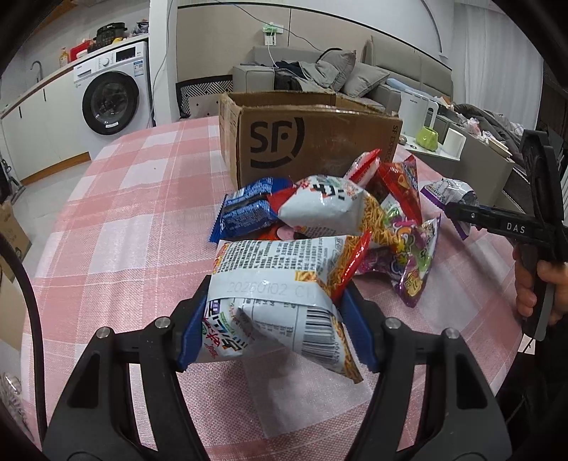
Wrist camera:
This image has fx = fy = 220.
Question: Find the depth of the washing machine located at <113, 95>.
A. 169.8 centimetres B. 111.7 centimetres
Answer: B

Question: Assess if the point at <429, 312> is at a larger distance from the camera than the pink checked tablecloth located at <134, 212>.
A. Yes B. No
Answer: B

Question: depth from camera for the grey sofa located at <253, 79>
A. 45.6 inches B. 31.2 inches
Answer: A

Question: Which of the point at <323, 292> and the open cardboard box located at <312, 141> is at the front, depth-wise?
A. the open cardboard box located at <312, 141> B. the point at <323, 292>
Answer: B

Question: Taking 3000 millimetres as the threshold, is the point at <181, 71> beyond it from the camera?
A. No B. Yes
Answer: A

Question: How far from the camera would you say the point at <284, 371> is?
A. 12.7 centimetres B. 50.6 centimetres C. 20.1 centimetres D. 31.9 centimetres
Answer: A

